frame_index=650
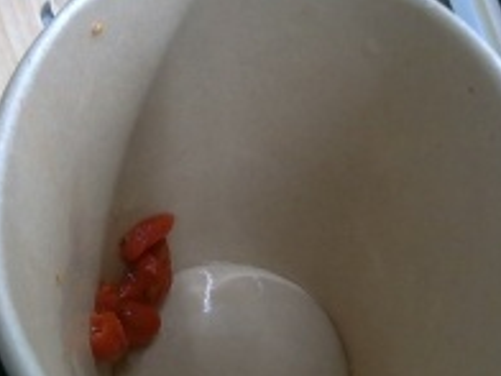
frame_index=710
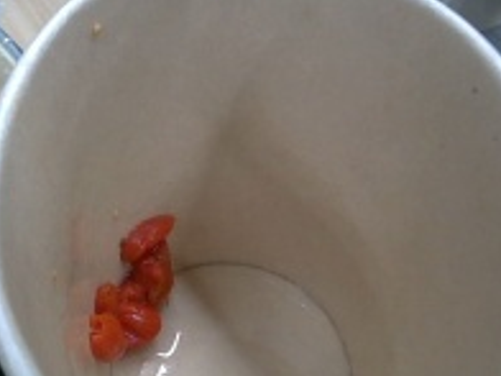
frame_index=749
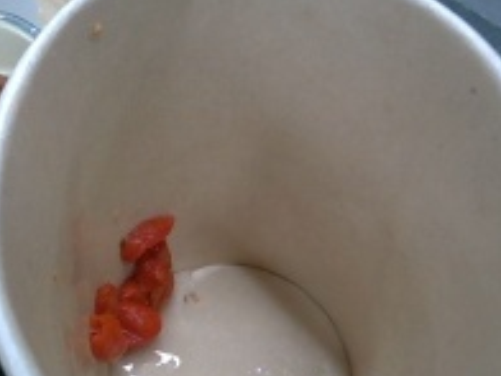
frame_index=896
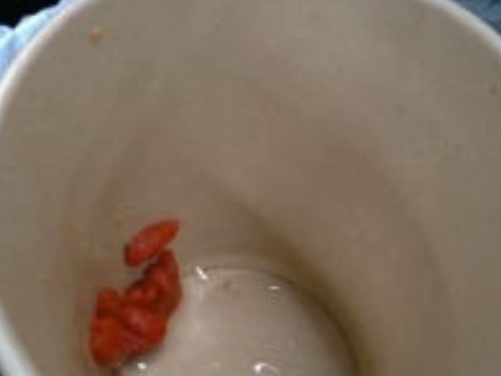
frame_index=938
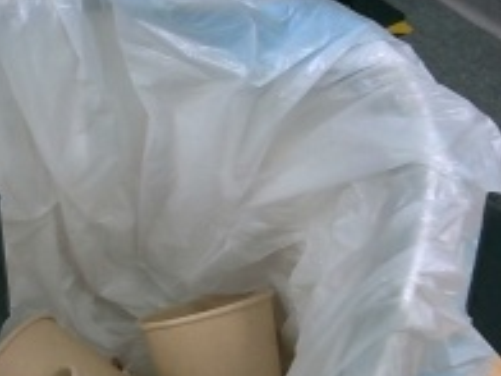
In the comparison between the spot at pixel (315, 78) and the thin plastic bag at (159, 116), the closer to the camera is the spot at pixel (315, 78).
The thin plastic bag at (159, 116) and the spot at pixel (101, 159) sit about 1.7 inches from each other.
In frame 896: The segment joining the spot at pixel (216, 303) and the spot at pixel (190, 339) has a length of 0.5 inches.
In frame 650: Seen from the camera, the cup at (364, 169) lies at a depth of 4.9 inches.
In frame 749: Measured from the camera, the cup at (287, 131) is 5.5 inches away.
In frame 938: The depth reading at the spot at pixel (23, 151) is 9.5 inches.
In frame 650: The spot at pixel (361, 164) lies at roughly 4.9 inches from the camera.
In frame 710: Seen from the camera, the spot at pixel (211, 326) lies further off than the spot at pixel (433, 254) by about 2.4 inches.
